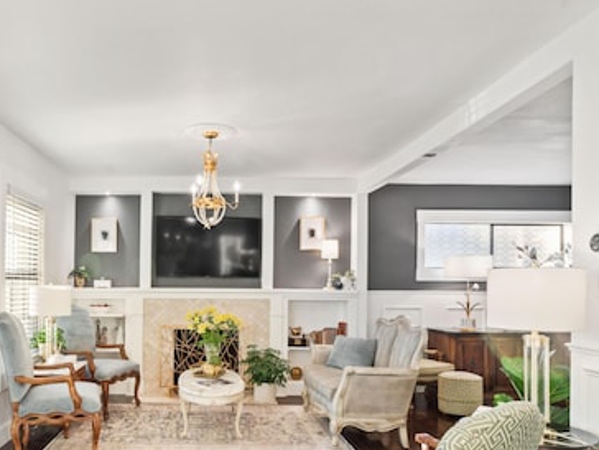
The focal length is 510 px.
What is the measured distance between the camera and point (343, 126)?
4354 millimetres

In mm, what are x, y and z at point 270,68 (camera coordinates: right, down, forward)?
(-189, -916, 3134)

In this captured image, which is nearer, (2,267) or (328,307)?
(2,267)

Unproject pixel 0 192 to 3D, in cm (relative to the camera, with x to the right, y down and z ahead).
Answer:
(-246, -28, 393)

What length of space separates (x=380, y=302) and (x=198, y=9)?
4932 mm

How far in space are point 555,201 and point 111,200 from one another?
18.4 feet

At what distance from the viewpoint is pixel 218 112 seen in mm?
3859

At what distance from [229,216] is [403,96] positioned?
10.3 feet

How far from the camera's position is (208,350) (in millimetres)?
4483

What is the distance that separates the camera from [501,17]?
272cm

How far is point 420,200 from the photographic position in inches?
273

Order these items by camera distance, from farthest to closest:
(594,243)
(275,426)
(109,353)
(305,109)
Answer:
(109,353), (275,426), (305,109), (594,243)

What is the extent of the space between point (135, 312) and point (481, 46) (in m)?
4.48

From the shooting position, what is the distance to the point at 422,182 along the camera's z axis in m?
6.84

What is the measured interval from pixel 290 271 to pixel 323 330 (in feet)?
2.73

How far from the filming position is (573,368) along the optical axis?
2.66 meters

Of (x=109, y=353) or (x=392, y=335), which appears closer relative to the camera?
(x=392, y=335)

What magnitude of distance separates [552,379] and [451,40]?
1962 millimetres

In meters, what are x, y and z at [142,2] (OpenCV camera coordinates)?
(-0.72, -1.01, 2.34)

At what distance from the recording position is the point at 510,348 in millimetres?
6178

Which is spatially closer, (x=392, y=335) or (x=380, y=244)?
(x=392, y=335)

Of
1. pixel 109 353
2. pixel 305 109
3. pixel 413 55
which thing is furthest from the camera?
pixel 109 353

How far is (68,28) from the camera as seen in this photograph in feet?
8.25
